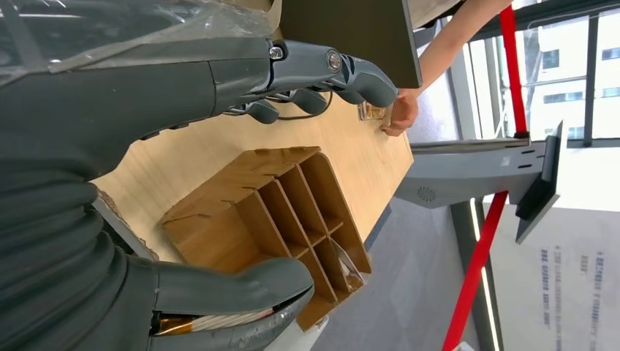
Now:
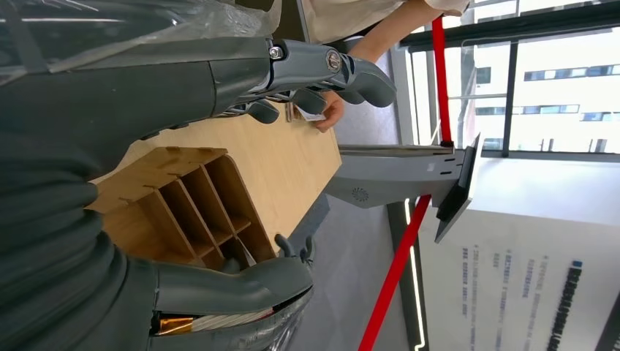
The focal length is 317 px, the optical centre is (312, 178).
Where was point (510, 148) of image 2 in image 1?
[593, 136]
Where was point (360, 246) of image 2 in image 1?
[423, 248]
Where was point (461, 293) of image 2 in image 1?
[541, 300]
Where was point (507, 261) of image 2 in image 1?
[598, 264]
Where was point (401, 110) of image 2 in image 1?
[461, 104]
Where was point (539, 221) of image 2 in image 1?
out of view
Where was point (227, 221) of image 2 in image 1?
[320, 222]
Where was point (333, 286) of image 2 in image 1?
[398, 291]
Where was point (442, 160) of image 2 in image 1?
[519, 153]
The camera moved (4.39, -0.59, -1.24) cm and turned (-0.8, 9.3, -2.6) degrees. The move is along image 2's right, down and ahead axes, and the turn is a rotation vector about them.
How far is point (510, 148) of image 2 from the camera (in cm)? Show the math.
Match in image 1: (593, 136)
Lens distortion: small
Without the rotation = (593, 136) rotated by (0.8, -9.3, 2.6) degrees = (514, 147)
Disparity in x = 514 - 510 = 4 px, too small to triangulate
Estimated depth ≈ 334.1 cm
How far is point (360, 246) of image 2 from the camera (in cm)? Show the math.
Match in image 1: (423, 248)
Lens distortion: small
Without the rotation = (423, 248) rotated by (0.8, -9.3, 2.6) degrees = (365, 244)
Disparity in x = 365 - 360 = 5 px, too small to triangulate
Estimated depth ≈ 251.7 cm
